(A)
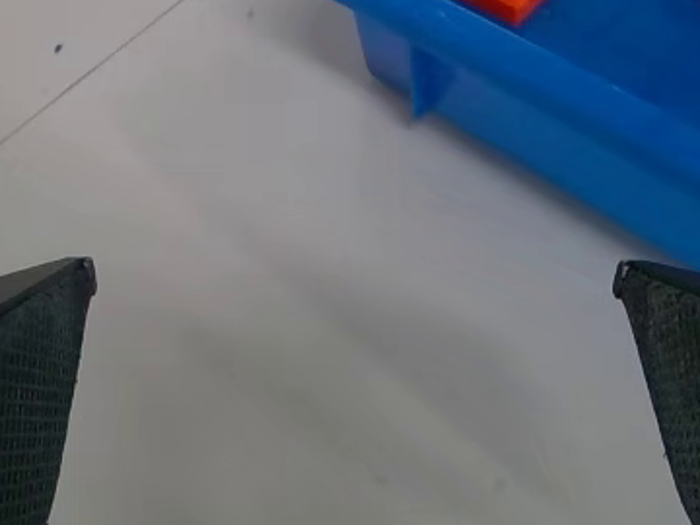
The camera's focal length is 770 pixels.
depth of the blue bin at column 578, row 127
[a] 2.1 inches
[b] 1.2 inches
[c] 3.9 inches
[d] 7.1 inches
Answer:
d
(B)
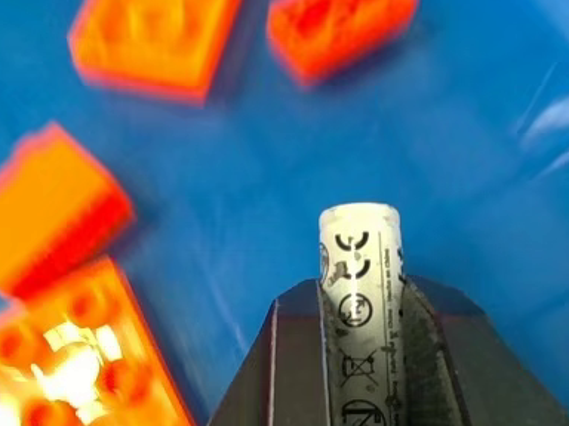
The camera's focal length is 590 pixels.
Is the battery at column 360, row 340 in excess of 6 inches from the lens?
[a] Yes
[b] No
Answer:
b
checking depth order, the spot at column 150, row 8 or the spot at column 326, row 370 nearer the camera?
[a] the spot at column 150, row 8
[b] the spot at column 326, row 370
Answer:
b
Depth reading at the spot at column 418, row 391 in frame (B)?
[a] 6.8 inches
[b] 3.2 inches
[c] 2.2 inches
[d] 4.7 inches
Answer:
b
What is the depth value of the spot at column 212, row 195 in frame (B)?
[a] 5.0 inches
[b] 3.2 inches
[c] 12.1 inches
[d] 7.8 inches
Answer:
a
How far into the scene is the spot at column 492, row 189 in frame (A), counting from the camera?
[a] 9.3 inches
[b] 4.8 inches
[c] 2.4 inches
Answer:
a
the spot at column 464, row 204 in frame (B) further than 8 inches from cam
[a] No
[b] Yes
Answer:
a
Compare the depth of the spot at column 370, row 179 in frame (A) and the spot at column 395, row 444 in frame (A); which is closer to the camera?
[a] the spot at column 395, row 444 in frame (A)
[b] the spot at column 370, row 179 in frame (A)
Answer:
a
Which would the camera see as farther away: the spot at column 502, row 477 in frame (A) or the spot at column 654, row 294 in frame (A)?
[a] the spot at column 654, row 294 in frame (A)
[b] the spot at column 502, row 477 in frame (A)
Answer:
b
